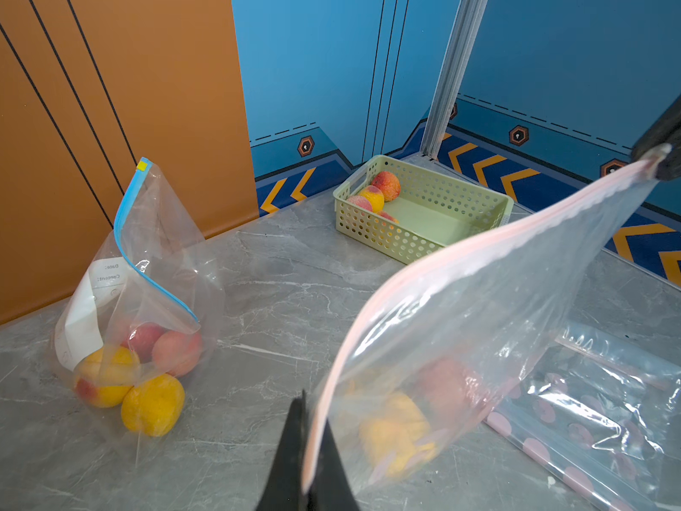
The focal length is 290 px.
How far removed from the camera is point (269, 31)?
0.459 m

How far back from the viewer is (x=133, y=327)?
0.801ft

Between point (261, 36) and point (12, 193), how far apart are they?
42.7 cm

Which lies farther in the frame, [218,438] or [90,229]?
[90,229]

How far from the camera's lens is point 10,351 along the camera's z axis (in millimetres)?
373

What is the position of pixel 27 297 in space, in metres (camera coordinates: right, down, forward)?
(-0.528, 0.066, 0.425)

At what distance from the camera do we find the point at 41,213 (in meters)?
0.377

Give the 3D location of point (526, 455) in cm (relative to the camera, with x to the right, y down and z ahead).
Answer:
(21.9, 22.4, 37.5)

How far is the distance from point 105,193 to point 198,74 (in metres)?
0.232

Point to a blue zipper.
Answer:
[156, 284]

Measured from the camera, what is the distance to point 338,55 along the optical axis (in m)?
0.569

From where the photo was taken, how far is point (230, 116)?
0.489 metres

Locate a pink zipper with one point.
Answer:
[483,246]

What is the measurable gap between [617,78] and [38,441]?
1075mm

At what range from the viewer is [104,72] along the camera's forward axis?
34.5 centimetres

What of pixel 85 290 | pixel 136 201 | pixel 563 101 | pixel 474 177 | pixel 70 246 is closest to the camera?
pixel 85 290

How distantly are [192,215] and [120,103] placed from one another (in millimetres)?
215

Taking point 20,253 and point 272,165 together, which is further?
point 272,165

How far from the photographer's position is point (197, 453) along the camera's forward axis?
1.074 ft

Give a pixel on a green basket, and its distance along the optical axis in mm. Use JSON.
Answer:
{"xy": [444, 178], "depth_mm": 641}
